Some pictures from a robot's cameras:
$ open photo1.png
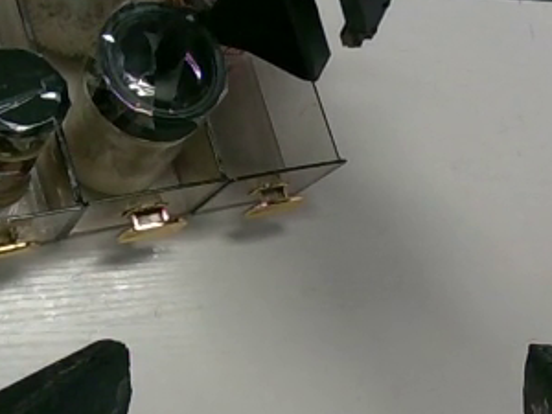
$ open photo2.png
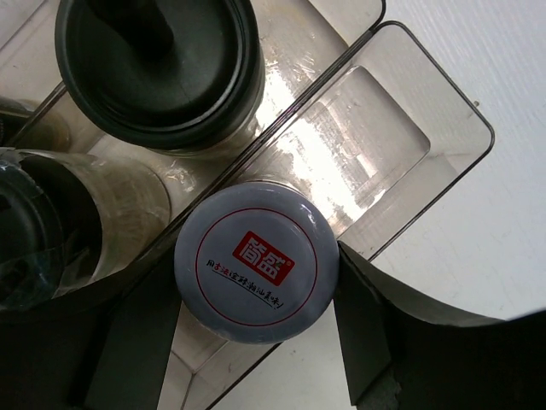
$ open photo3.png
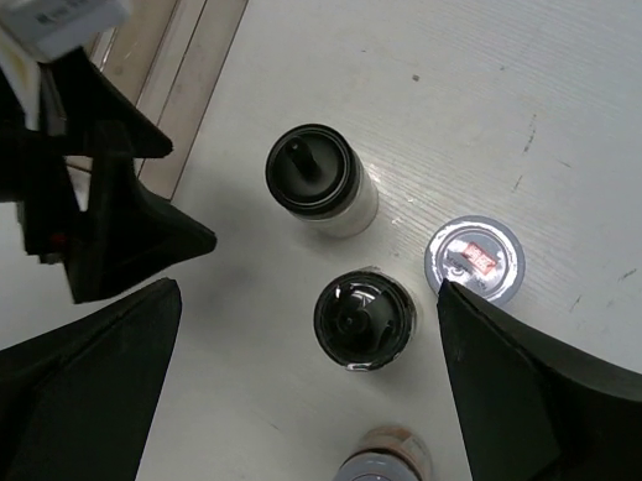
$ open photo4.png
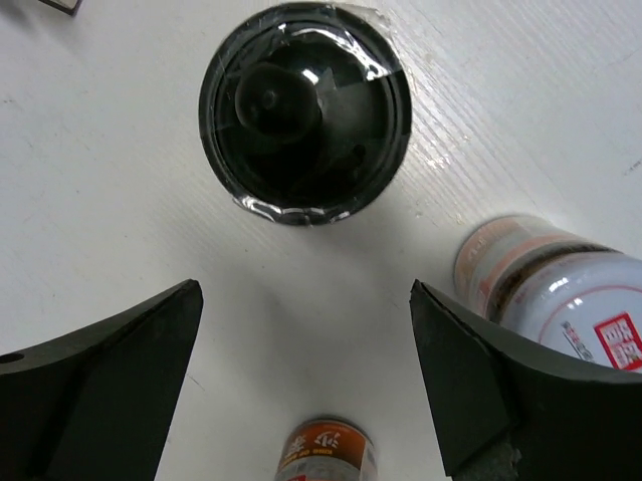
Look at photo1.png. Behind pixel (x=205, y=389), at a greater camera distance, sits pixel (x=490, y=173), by 156 mm.
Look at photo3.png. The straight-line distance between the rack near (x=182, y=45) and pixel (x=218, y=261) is 227 mm.
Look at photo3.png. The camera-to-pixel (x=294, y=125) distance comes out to 448 mm.
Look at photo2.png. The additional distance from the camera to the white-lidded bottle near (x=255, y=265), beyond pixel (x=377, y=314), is 38 mm.
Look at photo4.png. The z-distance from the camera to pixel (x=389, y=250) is 226 mm.
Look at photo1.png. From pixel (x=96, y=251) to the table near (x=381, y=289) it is 196 mm.
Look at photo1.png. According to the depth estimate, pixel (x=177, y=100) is 348 mm from the camera.
